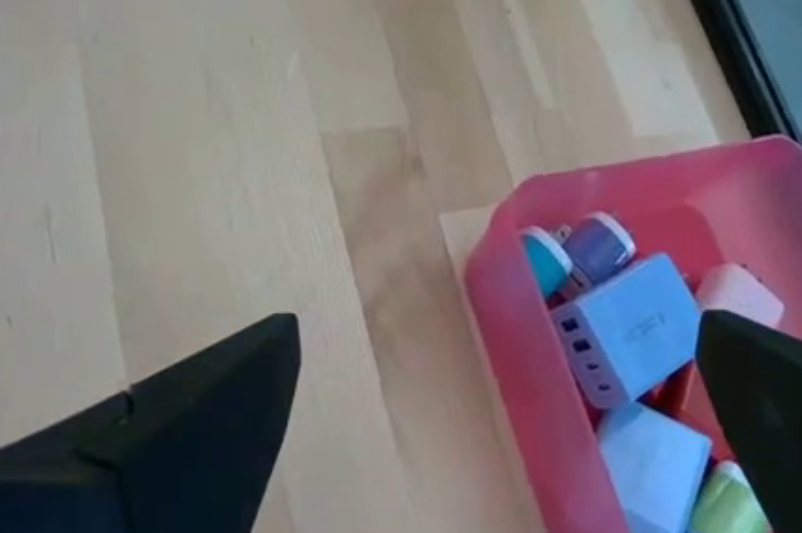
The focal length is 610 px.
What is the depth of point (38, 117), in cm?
24.1
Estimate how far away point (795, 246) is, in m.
0.323
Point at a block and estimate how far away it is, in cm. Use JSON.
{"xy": [630, 323], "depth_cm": 24.7}
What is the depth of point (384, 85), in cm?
30.9
